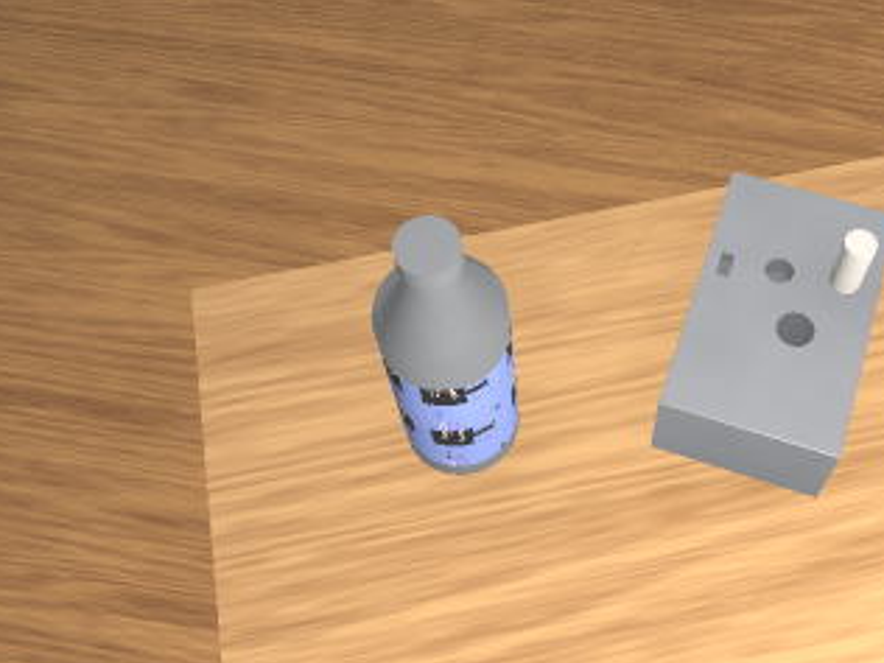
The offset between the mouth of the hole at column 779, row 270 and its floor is 15 millimeters.
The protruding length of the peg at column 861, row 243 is 39 millimeters.
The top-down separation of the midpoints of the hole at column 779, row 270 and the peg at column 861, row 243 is 35 millimeters.
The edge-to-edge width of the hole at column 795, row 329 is 21 millimeters.
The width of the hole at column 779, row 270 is 16 millimeters.
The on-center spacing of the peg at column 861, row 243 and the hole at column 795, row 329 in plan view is 42 millimeters.
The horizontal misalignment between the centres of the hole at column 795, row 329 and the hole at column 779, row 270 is 36 millimeters.
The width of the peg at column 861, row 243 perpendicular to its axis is 17 millimeters.
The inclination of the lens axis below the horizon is 63 degrees.
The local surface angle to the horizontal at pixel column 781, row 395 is 0 degrees.
